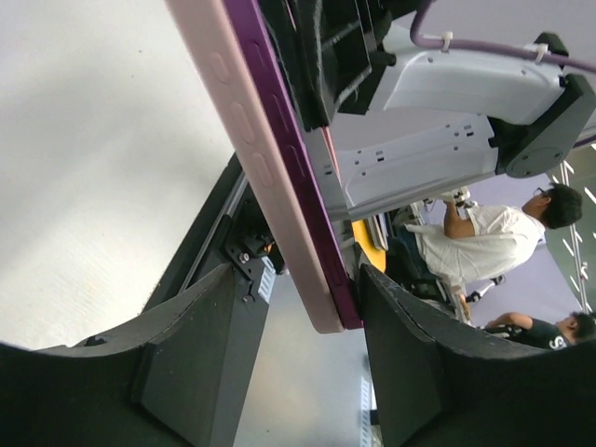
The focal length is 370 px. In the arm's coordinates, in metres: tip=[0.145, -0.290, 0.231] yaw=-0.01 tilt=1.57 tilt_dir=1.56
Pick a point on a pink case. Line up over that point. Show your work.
Pink case: at (244, 122)
Going straight down, the gripper lands at: (295, 271)
Offset right in the image ≈ -0.065 m
Offset up in the image ≈ 0.006 m
Image right, in the arm's axes = (cos(yaw), sin(yaw)) = (cos(-0.01), sin(-0.01)) = (1.000, -0.010)
Image up, in the arm's axes = (-sin(yaw), cos(yaw)) = (0.010, 1.000)
Move = offset right × image right + offset up × image up = -0.065 × (1.000, -0.010) + 0.006 × (0.010, 1.000) = (-0.065, 0.007) m
Goal = tip + move = (0.145, -0.290) + (-0.065, 0.007) = (0.080, -0.283) m
Distance to move = √((-0.065)² + 0.007²) = 0.065 m
Lined up to begin with (within 0.02 m)? 0.065 ≥ 0.02, so no
